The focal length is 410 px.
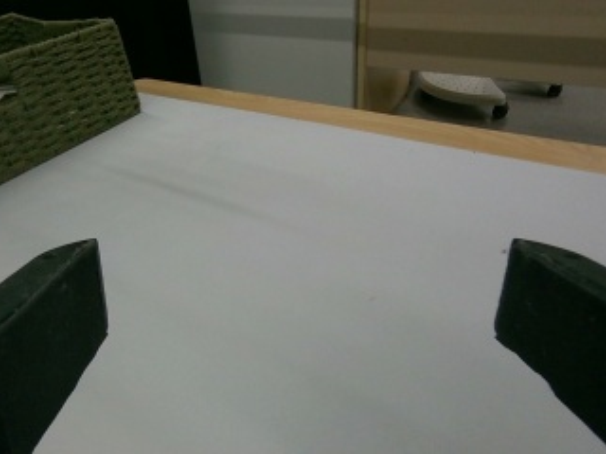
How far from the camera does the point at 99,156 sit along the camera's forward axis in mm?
457

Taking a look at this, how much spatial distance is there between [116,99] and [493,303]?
1.586 ft

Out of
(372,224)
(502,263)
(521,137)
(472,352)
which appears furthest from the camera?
(521,137)

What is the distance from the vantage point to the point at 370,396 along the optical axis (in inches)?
8.81

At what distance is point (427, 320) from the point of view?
0.262 metres

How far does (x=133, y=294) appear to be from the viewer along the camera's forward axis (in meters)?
0.286

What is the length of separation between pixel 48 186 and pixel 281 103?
0.322m

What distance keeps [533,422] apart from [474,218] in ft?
0.540

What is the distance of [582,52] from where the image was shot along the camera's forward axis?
119.8 cm

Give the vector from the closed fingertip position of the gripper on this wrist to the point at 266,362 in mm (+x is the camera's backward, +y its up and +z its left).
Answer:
(-129, -71, 20)

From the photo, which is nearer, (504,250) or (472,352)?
(472,352)

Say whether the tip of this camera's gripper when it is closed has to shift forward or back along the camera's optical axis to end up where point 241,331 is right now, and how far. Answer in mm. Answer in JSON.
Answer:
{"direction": "forward", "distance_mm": 146}

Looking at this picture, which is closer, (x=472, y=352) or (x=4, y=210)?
(x=472, y=352)

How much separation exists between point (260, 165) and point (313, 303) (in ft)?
0.627

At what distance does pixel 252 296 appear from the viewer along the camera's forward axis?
0.926 feet

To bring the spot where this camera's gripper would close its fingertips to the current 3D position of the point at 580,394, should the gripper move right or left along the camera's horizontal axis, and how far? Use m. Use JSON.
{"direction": "right", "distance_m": 0.053}

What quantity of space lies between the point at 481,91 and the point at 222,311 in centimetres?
177.7

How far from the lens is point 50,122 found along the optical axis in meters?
0.444

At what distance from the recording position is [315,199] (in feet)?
1.206

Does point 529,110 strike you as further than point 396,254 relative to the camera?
Yes

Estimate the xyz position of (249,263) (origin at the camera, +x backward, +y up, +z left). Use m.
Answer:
(-0.307, -0.028, 0.041)

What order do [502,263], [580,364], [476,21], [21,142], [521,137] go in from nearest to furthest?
[580,364], [502,263], [21,142], [521,137], [476,21]

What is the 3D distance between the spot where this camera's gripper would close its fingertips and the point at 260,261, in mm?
198

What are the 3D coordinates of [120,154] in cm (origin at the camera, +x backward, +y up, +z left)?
(-45.7, 8.5, 21.2)

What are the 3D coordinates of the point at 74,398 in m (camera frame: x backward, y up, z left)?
(-0.224, -0.099, 0.132)

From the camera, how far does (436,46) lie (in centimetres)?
137.7

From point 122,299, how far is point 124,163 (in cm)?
21.0
